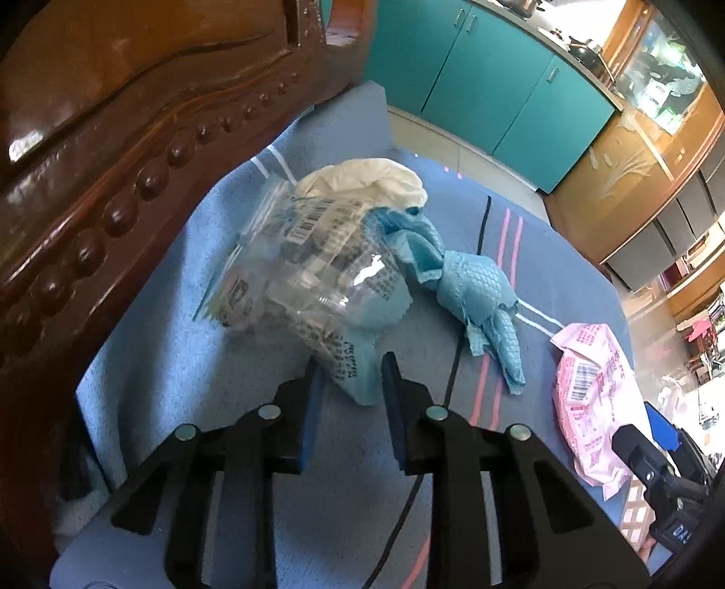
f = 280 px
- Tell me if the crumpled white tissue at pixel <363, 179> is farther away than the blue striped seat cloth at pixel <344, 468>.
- yep
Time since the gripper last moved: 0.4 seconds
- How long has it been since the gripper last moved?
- It has been 0.4 seconds since the gripper last moved.
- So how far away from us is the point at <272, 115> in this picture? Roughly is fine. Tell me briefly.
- 4 in from the camera.
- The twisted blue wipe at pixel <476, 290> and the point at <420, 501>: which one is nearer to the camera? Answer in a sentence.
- It's the point at <420, 501>.
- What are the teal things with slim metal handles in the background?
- Kitchen cabinets
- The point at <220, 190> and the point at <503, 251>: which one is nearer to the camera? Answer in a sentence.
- It looks like the point at <220, 190> is nearer.
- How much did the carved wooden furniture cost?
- The photo can't show what it cost.
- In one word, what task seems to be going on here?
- Tidying
